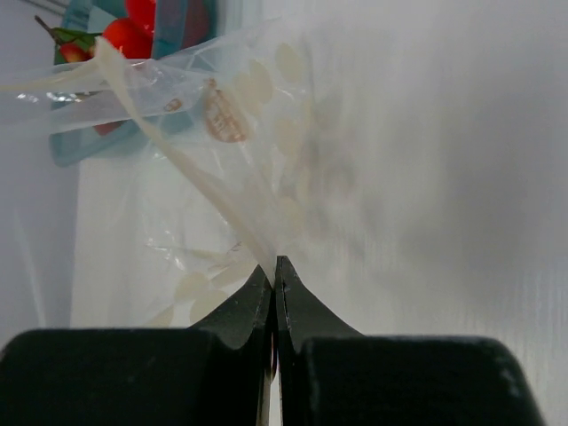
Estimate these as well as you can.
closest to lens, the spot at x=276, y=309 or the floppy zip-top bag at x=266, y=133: the spot at x=276, y=309
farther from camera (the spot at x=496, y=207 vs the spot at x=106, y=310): the spot at x=106, y=310
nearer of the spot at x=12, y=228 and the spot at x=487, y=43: the spot at x=487, y=43
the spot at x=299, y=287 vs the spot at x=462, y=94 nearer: the spot at x=299, y=287
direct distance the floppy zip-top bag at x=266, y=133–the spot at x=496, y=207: 28.6 centimetres
